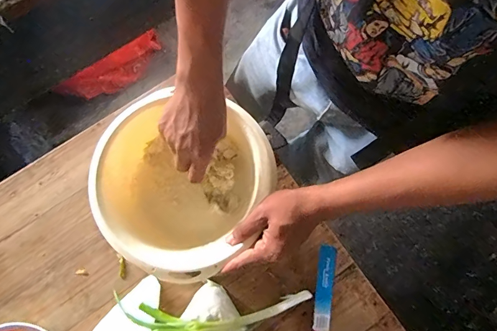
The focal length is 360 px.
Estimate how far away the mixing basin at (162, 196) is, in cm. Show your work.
Edges: (172, 86), (172, 282)
Actual size ≈ 28.7 cm
Apparent size = 282 - 86 = 196 px
Depth = focal length · actual size / apparent size = 360 · 28.7 / 196 = 52.7 cm
